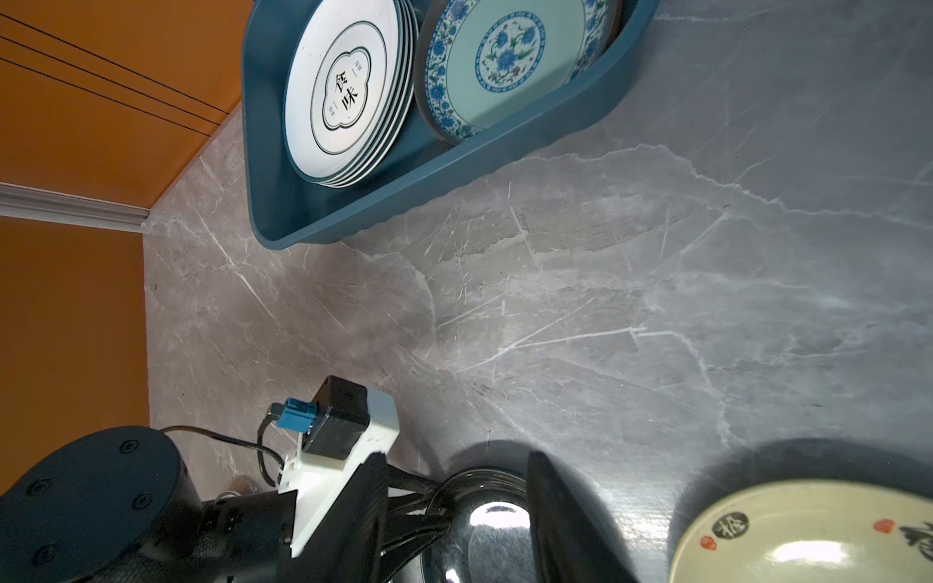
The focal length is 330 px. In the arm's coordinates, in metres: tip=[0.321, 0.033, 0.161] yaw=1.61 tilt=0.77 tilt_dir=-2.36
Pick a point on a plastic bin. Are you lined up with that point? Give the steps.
Plastic bin: pixel (404, 192)
Going straight down, the gripper lands at: (574, 377)
Gap right in the image ≈ -0.092 m
Gap up in the image ≈ 0.116 m
Image right, in the arm's axes = (cos(yaw), sin(yaw)) = (cos(1.61), sin(1.61)) = (-0.039, 0.999)
Image up, in the arm's axes = (-sin(yaw), cos(yaw)) = (-0.999, -0.039)
Move = gap right × image right + gap up × image up = -0.092 × (-0.039, 0.999) + 0.116 × (-0.999, -0.039) = (-0.112, -0.096) m
Target = tip + move = (0.321, 0.033) + (-0.112, -0.096) = (0.209, -0.063) m
Length of the move = √((-0.112)² + (-0.096)²) = 0.148 m
Lined up (within 0.02 m)? 0.148 ≥ 0.02, so no
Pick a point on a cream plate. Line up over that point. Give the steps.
Cream plate: pixel (808, 535)
Going straight down, the gripper lands at: (574, 377)
Gap right in the image ≈ 0.106 m
Gap up in the image ≈ -0.057 m
Image right, in the arm's axes = (cos(yaw), sin(yaw)) = (cos(1.61), sin(1.61)) = (-0.039, 0.999)
Image up, in the arm's axes = (-sin(yaw), cos(yaw)) = (-0.999, -0.039)
Move = gap right × image right + gap up × image up = 0.106 × (-0.039, 0.999) + (-0.057) × (-0.999, -0.039) = (0.053, 0.108) m
Target = tip + move = (0.321, 0.033) + (0.053, 0.108) = (0.374, 0.141) m
Length of the move = √(0.053² + 0.108²) = 0.120 m
Lined up to begin with (within 0.02 m)? 0.120 ≥ 0.02, so no
